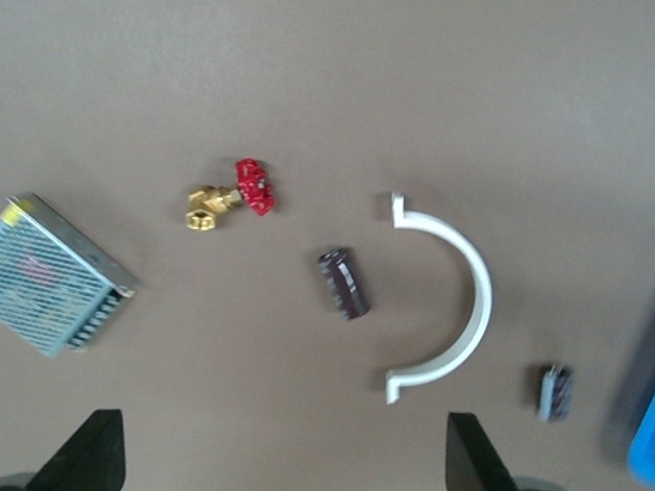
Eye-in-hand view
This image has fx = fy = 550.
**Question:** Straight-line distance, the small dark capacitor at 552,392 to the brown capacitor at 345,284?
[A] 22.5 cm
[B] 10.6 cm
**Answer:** A

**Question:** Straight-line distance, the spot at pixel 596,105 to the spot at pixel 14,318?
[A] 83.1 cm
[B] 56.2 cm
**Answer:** B

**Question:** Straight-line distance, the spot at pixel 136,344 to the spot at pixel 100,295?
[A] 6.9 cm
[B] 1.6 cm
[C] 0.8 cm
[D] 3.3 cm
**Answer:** A

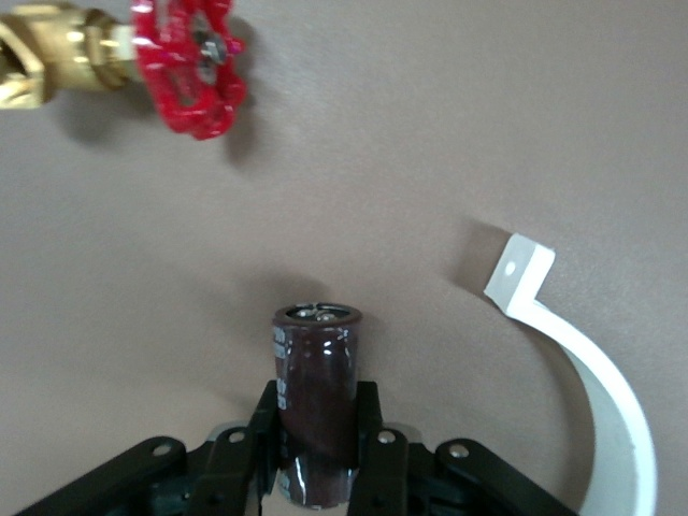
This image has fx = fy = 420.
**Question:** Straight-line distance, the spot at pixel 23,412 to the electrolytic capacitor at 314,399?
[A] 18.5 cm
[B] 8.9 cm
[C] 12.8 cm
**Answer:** C

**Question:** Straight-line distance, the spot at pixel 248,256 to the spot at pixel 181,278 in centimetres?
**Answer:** 2.8 cm.

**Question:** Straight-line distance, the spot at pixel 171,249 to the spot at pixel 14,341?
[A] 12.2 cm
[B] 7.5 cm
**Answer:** B

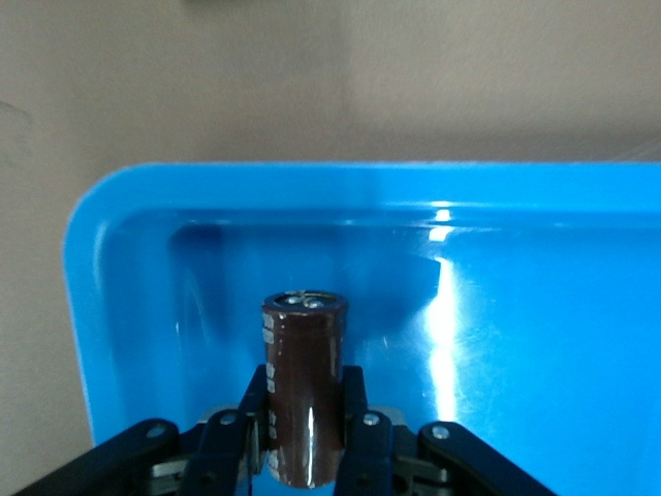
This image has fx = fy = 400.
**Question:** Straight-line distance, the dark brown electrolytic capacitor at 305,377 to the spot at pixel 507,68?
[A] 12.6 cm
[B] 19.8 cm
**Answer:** A

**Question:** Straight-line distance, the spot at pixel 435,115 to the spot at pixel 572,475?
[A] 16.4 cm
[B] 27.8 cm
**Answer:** A

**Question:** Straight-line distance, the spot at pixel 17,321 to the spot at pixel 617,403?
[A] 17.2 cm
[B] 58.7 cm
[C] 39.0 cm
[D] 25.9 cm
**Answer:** D

